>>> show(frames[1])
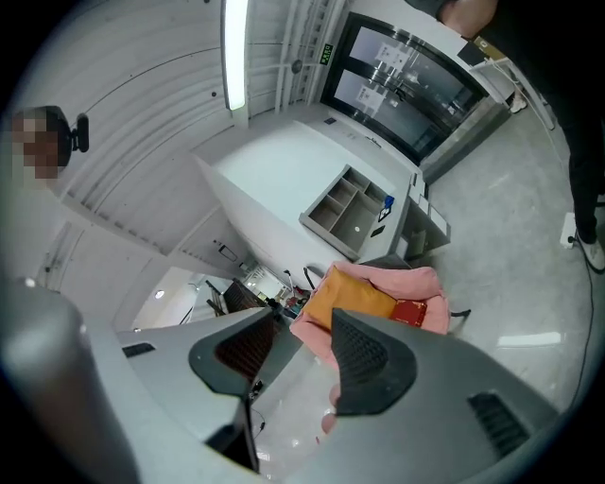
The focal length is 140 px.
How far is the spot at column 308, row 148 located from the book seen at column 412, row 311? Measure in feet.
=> around 6.0 feet
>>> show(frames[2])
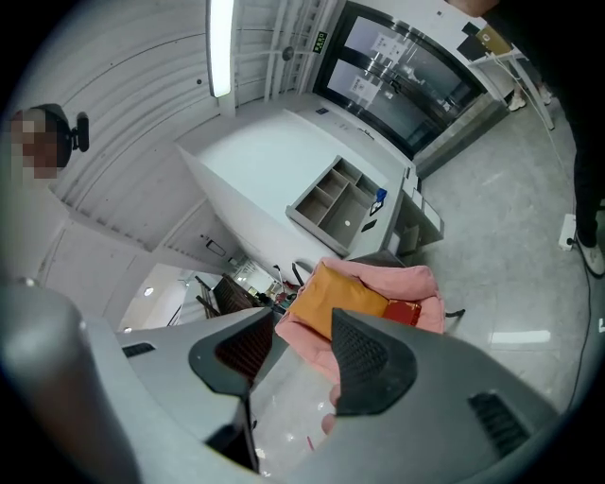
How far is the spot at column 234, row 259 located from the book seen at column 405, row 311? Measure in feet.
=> around 19.1 feet
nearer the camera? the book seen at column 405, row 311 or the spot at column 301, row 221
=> the book seen at column 405, row 311
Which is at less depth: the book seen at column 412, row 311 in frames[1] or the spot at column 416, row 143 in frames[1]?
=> the book seen at column 412, row 311 in frames[1]
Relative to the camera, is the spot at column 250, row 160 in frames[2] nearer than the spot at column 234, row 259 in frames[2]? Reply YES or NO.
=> YES
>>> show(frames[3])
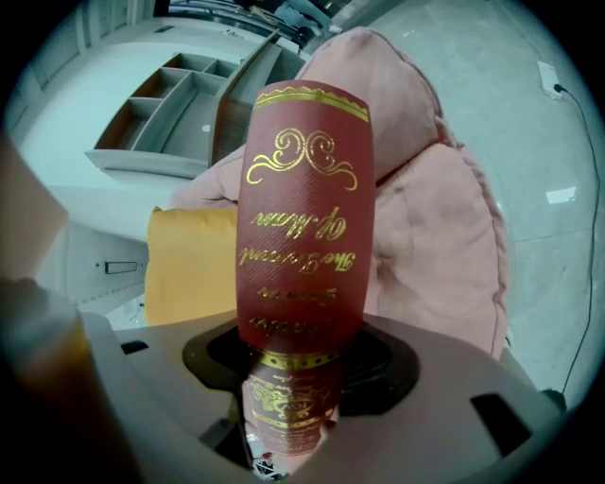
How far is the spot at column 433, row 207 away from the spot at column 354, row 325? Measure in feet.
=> around 0.5 feet
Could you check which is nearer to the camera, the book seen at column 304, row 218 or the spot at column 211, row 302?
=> the book seen at column 304, row 218
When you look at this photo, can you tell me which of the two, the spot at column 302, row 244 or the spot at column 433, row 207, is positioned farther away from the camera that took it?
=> the spot at column 433, row 207
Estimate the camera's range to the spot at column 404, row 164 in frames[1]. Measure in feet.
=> around 6.5 feet
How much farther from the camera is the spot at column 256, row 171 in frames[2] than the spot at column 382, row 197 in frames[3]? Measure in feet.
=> 3.3 feet
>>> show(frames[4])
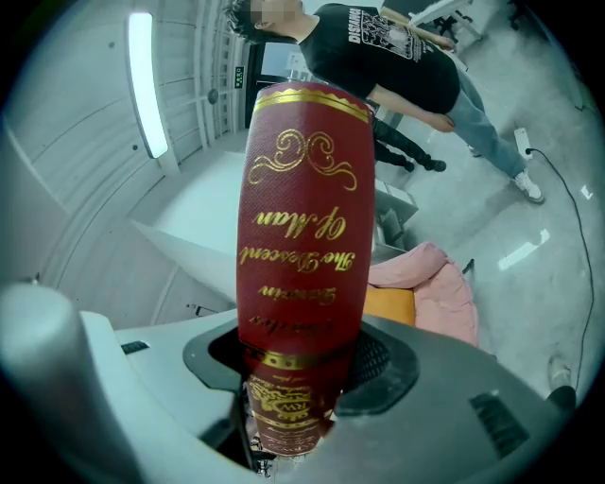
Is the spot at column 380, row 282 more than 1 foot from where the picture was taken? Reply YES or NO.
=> YES
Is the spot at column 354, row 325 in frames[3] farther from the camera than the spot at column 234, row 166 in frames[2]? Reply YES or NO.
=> NO
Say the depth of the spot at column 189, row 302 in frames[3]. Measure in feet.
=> around 0.8 feet
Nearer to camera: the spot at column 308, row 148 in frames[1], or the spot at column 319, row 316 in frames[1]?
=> the spot at column 319, row 316 in frames[1]
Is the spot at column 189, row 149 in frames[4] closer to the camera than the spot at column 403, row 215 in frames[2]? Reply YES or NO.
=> NO
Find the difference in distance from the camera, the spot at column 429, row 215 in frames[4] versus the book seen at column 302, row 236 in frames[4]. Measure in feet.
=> around 3.3 feet
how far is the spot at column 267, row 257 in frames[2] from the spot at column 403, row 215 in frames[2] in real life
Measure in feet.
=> around 8.1 feet
